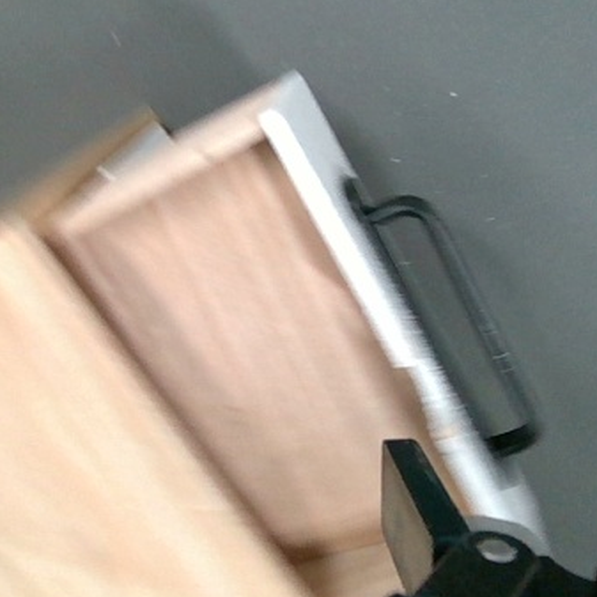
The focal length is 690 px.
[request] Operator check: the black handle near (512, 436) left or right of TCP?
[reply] Right.
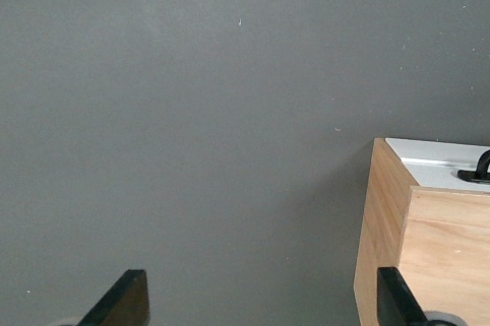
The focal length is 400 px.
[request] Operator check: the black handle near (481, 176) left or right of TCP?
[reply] Right.
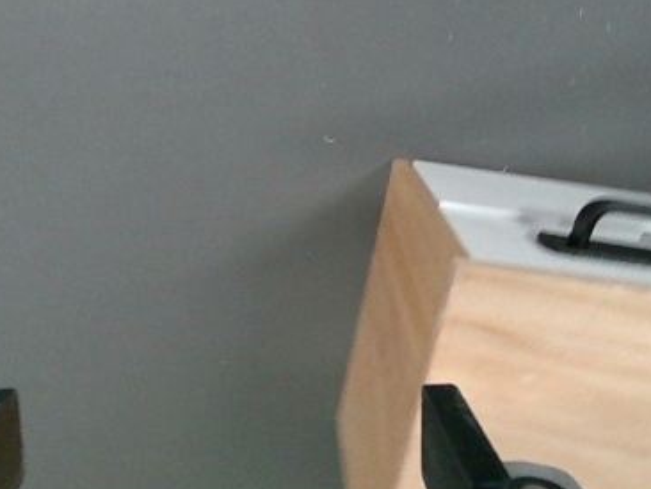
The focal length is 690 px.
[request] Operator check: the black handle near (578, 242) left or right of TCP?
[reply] Right.
